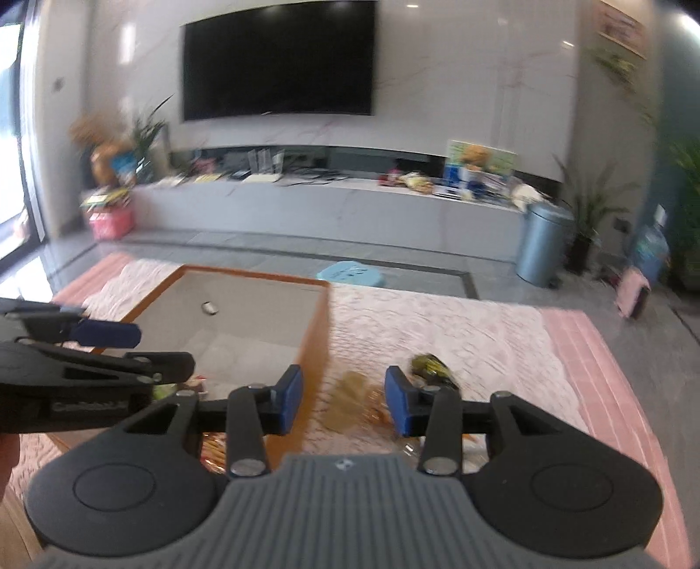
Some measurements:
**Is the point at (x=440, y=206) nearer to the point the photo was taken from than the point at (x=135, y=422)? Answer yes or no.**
No

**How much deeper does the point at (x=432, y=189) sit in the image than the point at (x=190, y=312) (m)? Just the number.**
1.26

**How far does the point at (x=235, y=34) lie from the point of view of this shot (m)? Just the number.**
1.37

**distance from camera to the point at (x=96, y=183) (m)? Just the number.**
1.88

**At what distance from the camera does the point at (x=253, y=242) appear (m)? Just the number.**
1.78

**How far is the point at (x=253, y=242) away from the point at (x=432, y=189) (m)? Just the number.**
1.04

